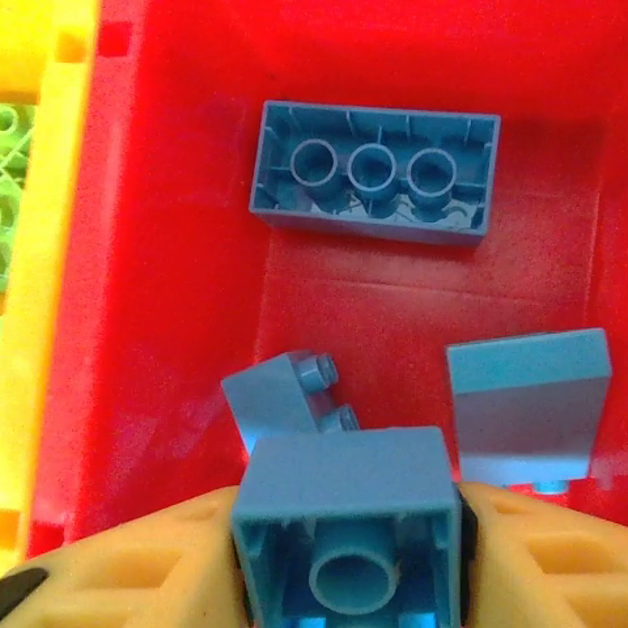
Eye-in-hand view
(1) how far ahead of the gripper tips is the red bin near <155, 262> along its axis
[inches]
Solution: 1.1 in
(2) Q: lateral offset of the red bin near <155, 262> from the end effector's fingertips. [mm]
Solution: left: 40 mm
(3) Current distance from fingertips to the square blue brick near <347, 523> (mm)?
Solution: 18 mm
